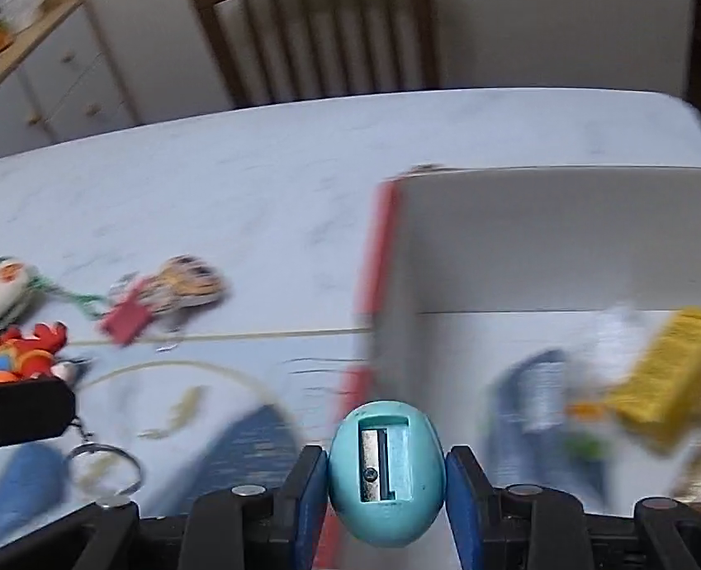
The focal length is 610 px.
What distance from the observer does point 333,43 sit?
1.13m

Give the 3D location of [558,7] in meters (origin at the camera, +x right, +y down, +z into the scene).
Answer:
(0.414, -0.569, 1.119)

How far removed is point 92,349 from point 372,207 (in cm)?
24.3

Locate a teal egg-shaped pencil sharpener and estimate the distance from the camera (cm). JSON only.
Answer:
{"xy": [386, 474], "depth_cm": 13.1}

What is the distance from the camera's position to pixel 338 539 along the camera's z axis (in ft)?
0.68

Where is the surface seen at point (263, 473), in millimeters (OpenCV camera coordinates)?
(-51, 108, 342)

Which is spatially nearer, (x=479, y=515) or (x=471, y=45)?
(x=479, y=515)

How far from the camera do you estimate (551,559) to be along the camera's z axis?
2.84 inches

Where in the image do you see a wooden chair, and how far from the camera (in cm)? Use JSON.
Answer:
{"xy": [322, 11], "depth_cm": 111.0}

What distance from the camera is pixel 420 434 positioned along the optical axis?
0.14 metres

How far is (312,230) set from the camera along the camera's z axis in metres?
0.47

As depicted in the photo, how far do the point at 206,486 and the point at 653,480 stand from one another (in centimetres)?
25.1

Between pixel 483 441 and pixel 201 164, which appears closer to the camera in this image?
pixel 483 441

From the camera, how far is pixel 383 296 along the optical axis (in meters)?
0.28

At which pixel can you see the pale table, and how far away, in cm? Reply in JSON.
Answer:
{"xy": [227, 160], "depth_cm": 57.1}

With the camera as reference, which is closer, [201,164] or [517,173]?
[517,173]

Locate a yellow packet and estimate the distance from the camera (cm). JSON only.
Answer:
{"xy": [673, 371], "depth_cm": 28.2}

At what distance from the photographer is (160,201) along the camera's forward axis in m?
0.55

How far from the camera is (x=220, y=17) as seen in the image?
108.3 centimetres

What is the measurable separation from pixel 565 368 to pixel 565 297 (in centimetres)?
9.9
